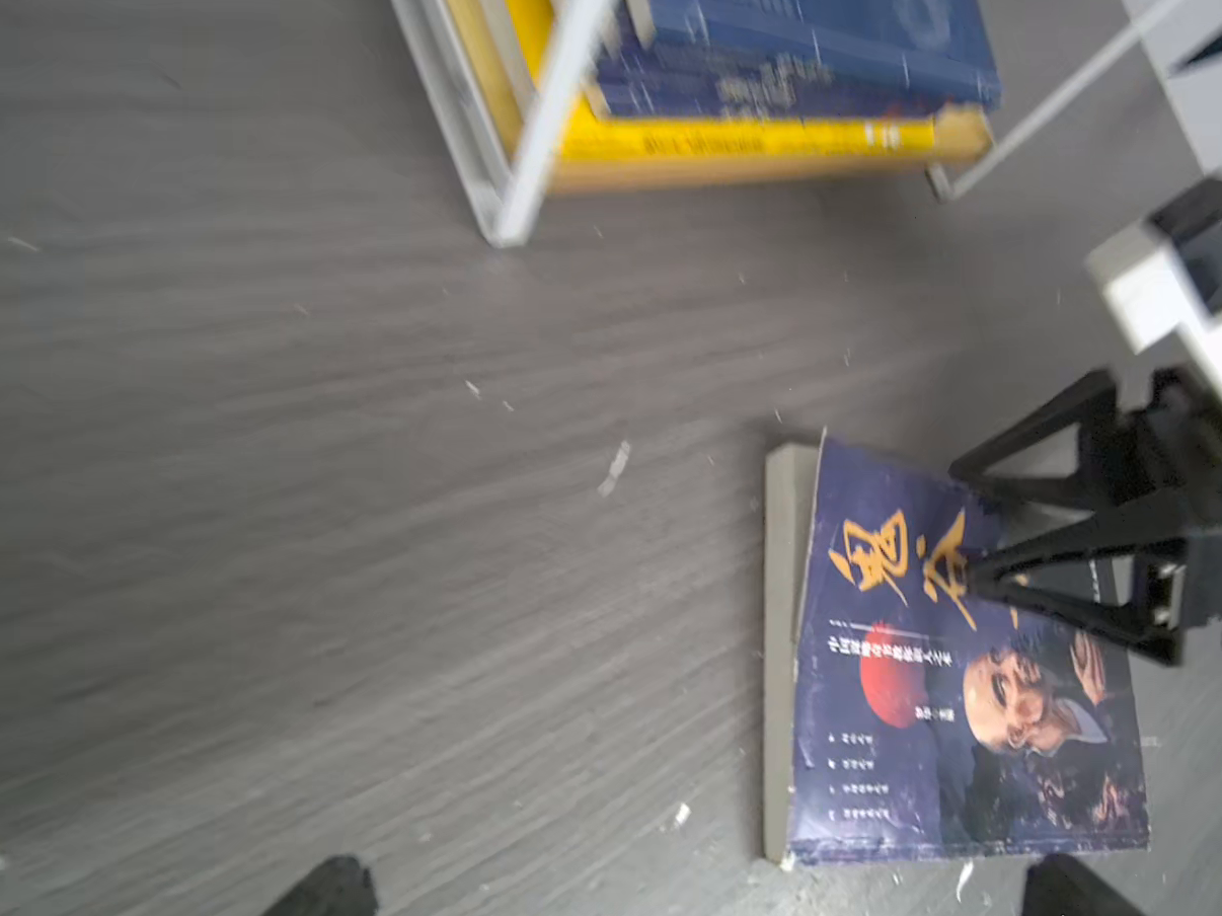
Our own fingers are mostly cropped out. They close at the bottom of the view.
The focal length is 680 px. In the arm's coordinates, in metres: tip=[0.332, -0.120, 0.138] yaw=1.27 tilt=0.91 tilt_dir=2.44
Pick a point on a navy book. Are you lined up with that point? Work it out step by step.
Navy book: at (803, 22)
Where the gripper would land if lowered straight down: (493, 836)
Offset right in the picture ≈ 0.067 m
Offset up in the picture ≈ 0.251 m
Picture right, in the arm's axes = (cos(yaw), sin(yaw)) = (cos(1.27), sin(1.27)) = (0.296, 0.955)
Picture up, in the arm's axes = (-sin(yaw), cos(yaw)) = (-0.955, 0.296)
Move = offset right · picture right + offset up · picture up = 0.067 · (0.296, 0.955) + 0.251 · (-0.955, 0.296) = (-0.220, 0.138) m
Target = tip + move = (0.332, -0.120) + (-0.220, 0.138) = (0.112, 0.018) m
Length of the move = √((-0.220)² + 0.138²) = 0.260 m
Lined up (within 0.02 m)? 0.260 ≥ 0.02, so no
